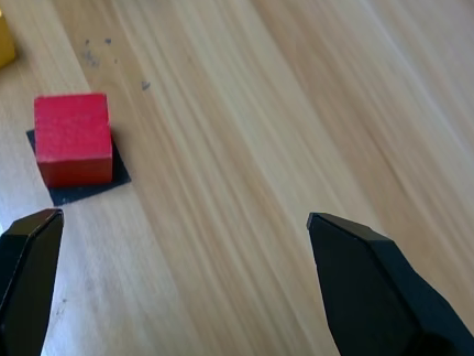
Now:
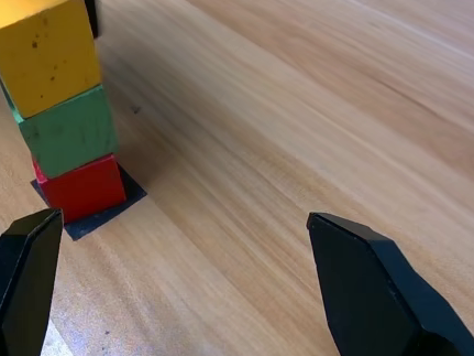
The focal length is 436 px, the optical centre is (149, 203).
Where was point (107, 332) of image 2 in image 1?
[64, 300]
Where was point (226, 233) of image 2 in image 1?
[187, 241]
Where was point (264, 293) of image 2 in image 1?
[201, 305]
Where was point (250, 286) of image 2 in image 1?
[192, 295]
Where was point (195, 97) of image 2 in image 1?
[203, 91]
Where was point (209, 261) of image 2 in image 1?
[165, 263]
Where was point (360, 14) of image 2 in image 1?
[384, 54]
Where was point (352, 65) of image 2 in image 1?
[354, 109]
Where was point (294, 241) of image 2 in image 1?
[240, 267]
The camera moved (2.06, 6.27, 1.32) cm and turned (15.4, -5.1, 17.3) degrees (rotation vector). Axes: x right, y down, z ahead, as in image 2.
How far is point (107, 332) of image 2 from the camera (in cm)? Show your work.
Match in image 1: (64, 300)
Lens distortion: small
With the camera's turn undone = (64, 300) rotated by (-15.4, 5.1, -17.3) degrees = (151, 449)
Shift in y = 449 − 332 = 117 px
Pixels from centre = 449 − 203 = 246 px
Depth = (focal length × move down − pixels from centre × move ahead) / shift = (436 × 6.27 − 246 × 1.32) / 117 = (2733.72 − 324.72) / 117 = 2409 / 117 = 20.6 cm
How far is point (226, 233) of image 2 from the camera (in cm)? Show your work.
Match in image 1: (187, 241)
Lens distortion: small
With the camera's turn undone = (187, 241) rotated by (-15.4, 5.1, -17.3) degrees = (258, 344)
Shift in y = 344 − 233 = 111 px
Pixels from centre = 344 − 203 = 141 px
Depth = (focal length × move down − pixels from centre × move ahead) / shift = (436 × 6.27 − 141 × 1.32) / 111 = (2733.72 − 186.12) / 111 = 2547.6 / 111 = 23.0 cm
